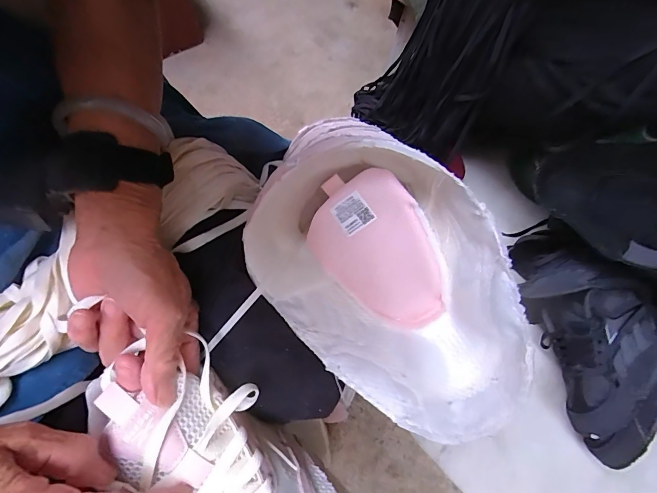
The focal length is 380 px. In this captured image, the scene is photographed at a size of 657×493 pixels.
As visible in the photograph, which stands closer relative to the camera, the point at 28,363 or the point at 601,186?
the point at 28,363

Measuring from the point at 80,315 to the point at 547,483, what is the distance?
0.659 metres

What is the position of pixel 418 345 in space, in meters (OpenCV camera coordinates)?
(0.060, 0.067, 0.254)

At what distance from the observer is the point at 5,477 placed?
0.172 meters

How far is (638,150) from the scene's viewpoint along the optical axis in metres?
0.471

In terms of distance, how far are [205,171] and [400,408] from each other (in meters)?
0.225

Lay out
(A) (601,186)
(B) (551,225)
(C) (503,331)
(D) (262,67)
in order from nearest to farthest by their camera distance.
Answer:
(C) (503,331), (A) (601,186), (B) (551,225), (D) (262,67)

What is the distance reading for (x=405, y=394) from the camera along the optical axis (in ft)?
0.760

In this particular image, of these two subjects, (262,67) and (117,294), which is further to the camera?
(262,67)

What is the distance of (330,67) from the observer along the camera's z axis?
0.884 metres

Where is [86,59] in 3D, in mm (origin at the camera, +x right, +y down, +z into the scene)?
(-151, -116, 233)

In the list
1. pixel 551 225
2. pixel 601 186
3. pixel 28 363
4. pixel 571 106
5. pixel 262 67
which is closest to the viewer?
pixel 28 363

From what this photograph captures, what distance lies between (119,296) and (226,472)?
0.406 ft

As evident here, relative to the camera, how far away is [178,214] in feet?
0.926

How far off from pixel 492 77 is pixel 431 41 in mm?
136

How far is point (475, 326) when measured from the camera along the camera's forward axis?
23.4 centimetres

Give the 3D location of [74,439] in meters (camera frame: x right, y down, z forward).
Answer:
(-0.141, 0.107, 0.208)

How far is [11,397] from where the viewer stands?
254mm

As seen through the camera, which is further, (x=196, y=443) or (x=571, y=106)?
(x=571, y=106)

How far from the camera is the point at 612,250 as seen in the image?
0.477 meters

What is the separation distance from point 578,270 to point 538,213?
6.80 inches

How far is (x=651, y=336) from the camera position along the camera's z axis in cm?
50.3

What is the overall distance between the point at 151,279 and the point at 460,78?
52.8cm
